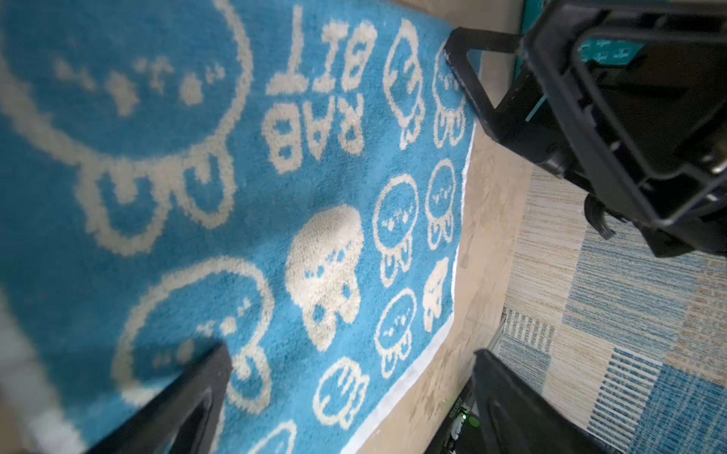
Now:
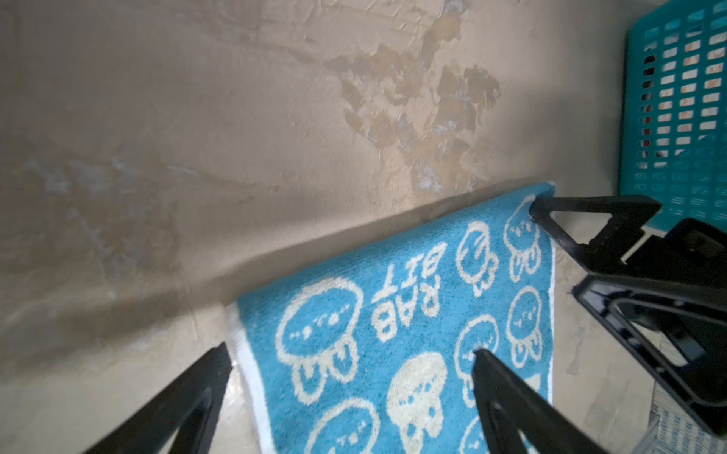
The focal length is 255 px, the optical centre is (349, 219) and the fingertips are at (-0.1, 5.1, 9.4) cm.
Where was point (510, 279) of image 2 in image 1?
[434, 141]
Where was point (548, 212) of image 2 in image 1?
[467, 50]
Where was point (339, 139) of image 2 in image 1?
out of view
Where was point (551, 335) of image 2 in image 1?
[461, 220]
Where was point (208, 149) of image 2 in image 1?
out of view
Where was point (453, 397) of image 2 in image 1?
[370, 274]
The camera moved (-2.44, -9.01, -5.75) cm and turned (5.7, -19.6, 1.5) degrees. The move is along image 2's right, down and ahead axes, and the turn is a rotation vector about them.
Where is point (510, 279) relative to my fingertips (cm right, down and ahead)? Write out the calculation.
Same point in image 1: (434, 141)
Lens distortion: small
With the camera's turn undone = (434, 141) rotated by (-5.7, 19.6, -1.5) degrees = (542, 152)
Parallax in y = 152 - 279 = -127 px
Pixels from centre = 152 - 219 = -67 px
Depth = (focal length × move down - pixels from centre × move ahead) / parallax = (255 × (-9.01) - (-67) × (-5.75)) / (-127) = (-2297.55 - 385.25) / (-127) = -2682.8 / (-127) = 21.1 cm
Right of the camera ≈ 13.4 cm
Down from the camera ≈ 4.6 cm
Offset = (right, down, depth) - fingertips = (13.4, 4.6, 21.1) - (-0.1, 5.1, 9.4) = (13.5, -0.5, 11.7) cm
If I closed now, would that point be between the fingertips? no
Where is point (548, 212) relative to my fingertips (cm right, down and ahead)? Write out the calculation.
Same point in image 1: (467, 50)
Lens distortion: small
With the camera's turn undone = (467, 50) rotated by (-5.7, 19.6, -1.5) degrees = (579, 43)
Parallax in y = 43 - 212 = -169 px
Pixels from centre = 43 - 219 = -176 px
Depth = (focal length × move down - pixels from centre × move ahead) / parallax = (255 × (-9.01) - (-176) × (-5.75)) / (-169) = (-2297.55 - 1012) / (-169) = -3309.55 / (-169) = 19.6 cm
Right of the camera = (x - centre x) × depth / focal length = (548 - 349) × 19.6 / 255 = 15.3 cm
Down from the camera = (y - centre y) × depth / focal length = (212 - 219) × 19.6 / 255 = -0.5 cm
Offset = (right, down, depth) - fingertips = (15.3, -0.5, 19.6) - (-0.1, 5.1, 9.4) = (15.4, -5.6, 10.2) cm
If I closed now, would that point be between the fingertips? no
